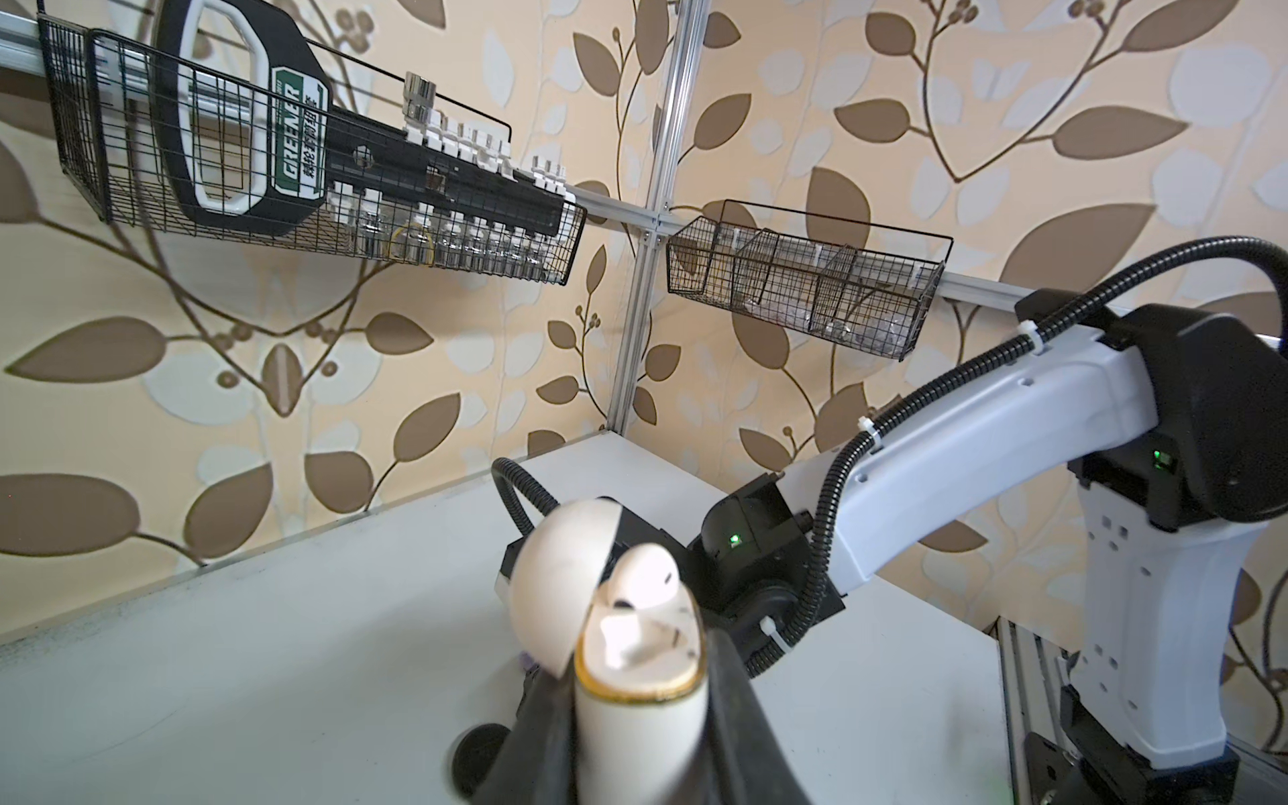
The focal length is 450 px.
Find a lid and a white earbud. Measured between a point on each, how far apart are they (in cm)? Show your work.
Lid: at (557, 574), depth: about 7.7 cm
White earbud: at (641, 582), depth: about 8.3 cm
Difference across the image: about 1.5 cm
Depth difference = 8.3 - 7.7 = 0.6 cm
Total distance = sqrt(difference across the image^2 + depth difference^2) = sqrt(1.5^2 + 0.6^2) = 1.6 cm
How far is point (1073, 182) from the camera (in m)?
0.550
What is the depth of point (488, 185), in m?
0.418
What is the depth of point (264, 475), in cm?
49.4
